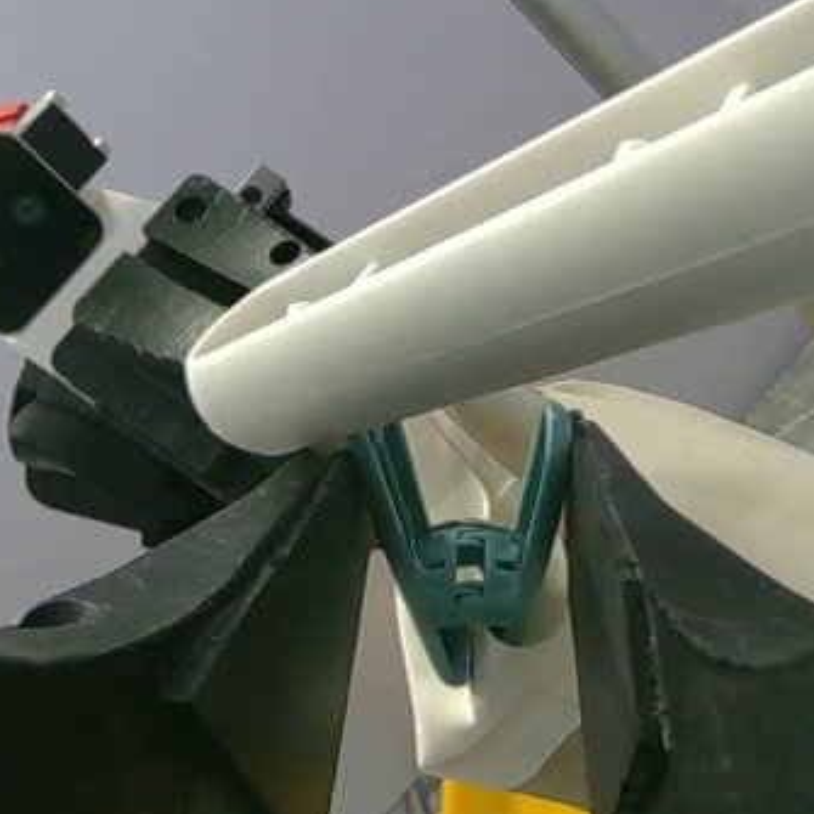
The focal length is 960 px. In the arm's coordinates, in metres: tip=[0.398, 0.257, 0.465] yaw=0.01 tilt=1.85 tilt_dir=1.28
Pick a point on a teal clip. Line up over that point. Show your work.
Teal clip: pixel (470, 574)
Going straight down, the gripper lands at: (469, 439)
Error right in the picture ≈ -0.013 m
Error up in the picture ≈ -0.011 m
Picture right, in the arm's axes = (cos(yaw), sin(yaw)) = (cos(0.01), sin(0.01)) = (1.000, 0.010)
Picture up, in the arm's axes = (-sin(yaw), cos(yaw)) = (-0.010, 1.000)
Move = error right × picture right + error up × picture up = -0.013 × (1.000, 0.010) + (-0.011) × (-0.010, 1.000) = (-0.013, -0.011) m
Target = tip + move = (0.398, 0.257) + (-0.013, -0.011) = (0.385, 0.246) m
Length of the move = √((-0.013)² + (-0.011)²) = 0.017 m
Lined up already (within 0.02 m)? 0.017 < 0.02, so yes
